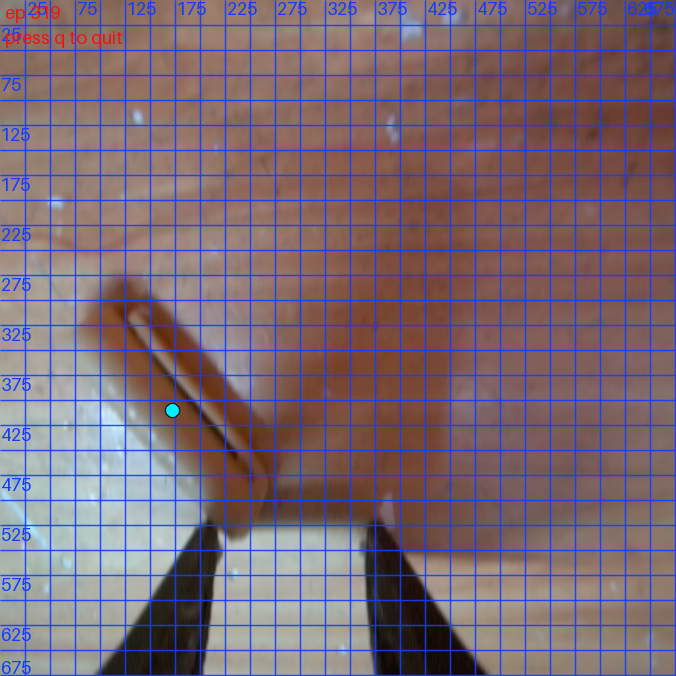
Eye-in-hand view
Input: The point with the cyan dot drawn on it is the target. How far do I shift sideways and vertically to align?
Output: Left 1.0 in / up 1.4 in.
